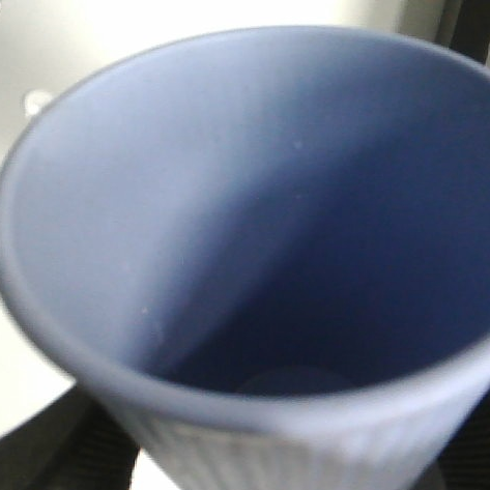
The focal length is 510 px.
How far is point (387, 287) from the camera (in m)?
0.124
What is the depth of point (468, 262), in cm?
9.6
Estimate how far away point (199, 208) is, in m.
0.113
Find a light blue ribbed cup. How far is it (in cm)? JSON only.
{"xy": [272, 207], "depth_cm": 12.3}
